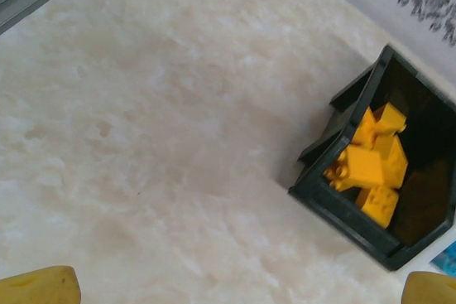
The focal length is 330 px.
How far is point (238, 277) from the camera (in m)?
0.262
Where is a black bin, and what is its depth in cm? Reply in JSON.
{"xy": [434, 138], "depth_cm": 35.2}
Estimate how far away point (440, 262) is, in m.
0.334
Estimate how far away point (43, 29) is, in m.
0.275
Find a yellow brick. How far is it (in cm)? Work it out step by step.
Location: (377, 201)
Edges: (361, 192), (393, 212)
Apparent size = √((393 - 361)² + (212 - 192)²) = 38 px
Actual size ≈ 3.5 cm
Distance from the camera = focal length × actual size / apparent size = 330 × 3.5 / 38 = 30.4 cm
